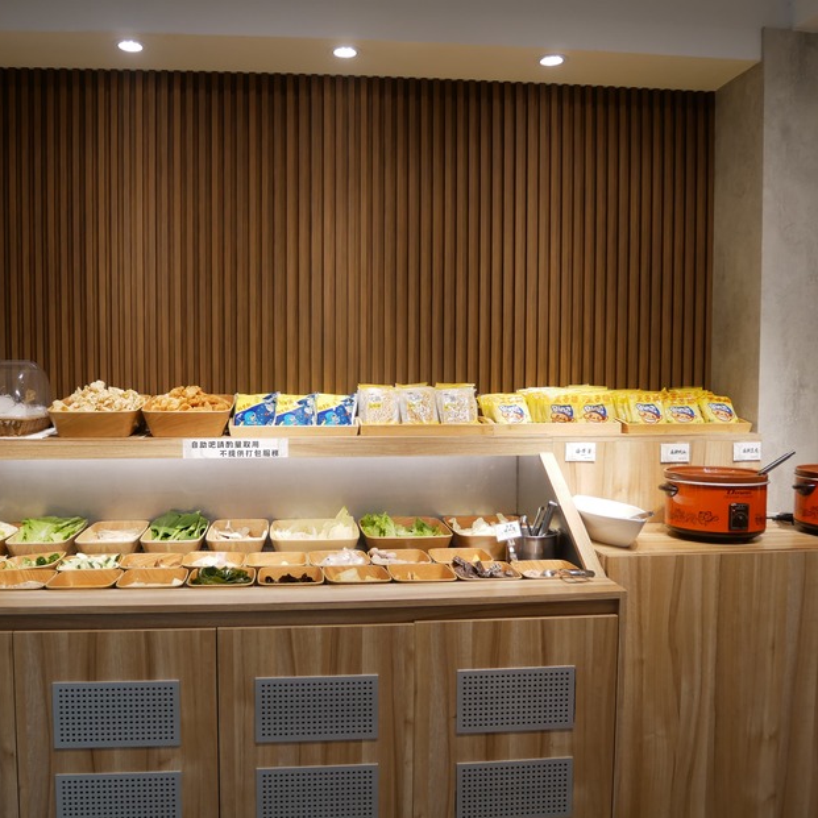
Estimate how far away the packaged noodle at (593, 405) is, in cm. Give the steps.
Edges: (576, 407), (614, 407)
Actual span ~ 14.1 cm
Apparent span = 614 - 576 = 38 px
Focal length ~ 780 px
Depth = focal length * actual span / apparent span = 780 * 14.1 / 38 = 289.4 cm
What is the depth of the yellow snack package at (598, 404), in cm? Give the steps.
Edges: (576, 406), (614, 406)
Actual span ~ 13.8 cm
Apparent span = 614 - 576 = 38 px
Depth = focal length * actual span / apparent span = 780 * 13.8 / 38 = 283.3 cm
